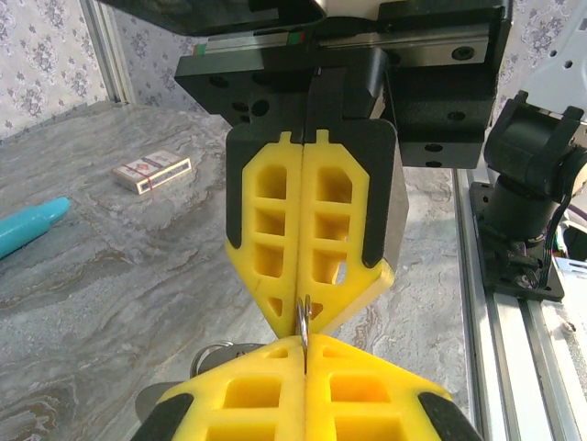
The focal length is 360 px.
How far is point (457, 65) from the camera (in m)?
0.110
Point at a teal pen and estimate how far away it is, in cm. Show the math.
Location: (31, 222)
Opposite edges: (23, 210), (38, 236)
Span in the image = sqrt((38 - 23)^2 + (236 - 210)^2) = 30 px
Actual span ≈ 3.2 cm
Depth = focal length * actual span / span in the image = 360 * 3.2 / 30 = 38.4 cm
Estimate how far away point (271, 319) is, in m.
0.111
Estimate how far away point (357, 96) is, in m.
0.099
